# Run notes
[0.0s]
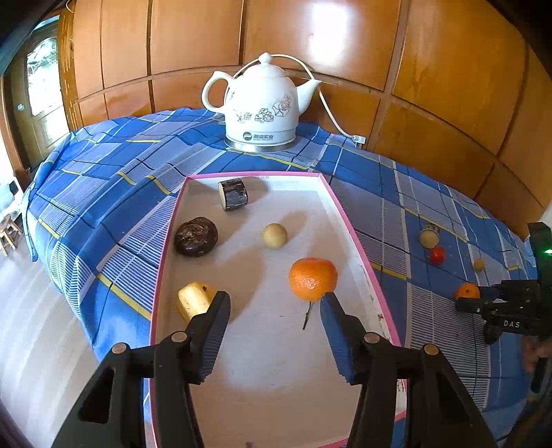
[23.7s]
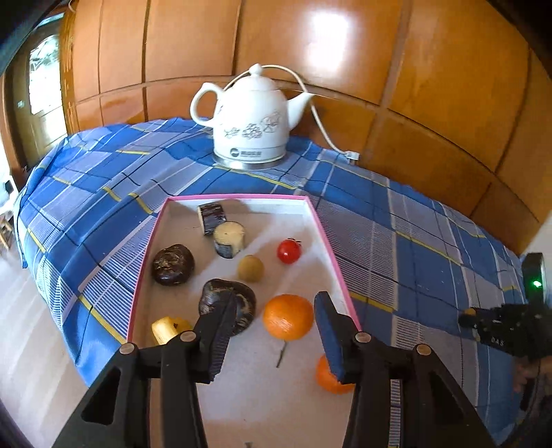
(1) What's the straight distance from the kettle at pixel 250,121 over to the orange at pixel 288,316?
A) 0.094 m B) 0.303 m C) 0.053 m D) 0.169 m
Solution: B
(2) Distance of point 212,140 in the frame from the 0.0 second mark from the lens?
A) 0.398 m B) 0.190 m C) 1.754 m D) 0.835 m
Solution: A
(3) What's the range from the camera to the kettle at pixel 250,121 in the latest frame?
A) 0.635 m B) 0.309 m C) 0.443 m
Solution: B
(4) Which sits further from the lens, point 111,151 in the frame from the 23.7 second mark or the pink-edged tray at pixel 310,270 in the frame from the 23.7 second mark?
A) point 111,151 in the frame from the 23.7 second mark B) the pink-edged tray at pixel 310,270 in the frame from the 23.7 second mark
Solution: A
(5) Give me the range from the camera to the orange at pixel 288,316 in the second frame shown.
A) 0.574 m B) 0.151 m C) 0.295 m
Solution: B
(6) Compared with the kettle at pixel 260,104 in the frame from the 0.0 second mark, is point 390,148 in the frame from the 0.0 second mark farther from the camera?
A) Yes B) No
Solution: A
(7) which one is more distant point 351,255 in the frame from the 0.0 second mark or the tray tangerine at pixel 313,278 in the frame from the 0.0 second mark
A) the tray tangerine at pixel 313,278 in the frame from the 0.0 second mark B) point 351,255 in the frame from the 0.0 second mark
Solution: B
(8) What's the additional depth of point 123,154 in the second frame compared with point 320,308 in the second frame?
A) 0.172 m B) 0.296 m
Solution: B
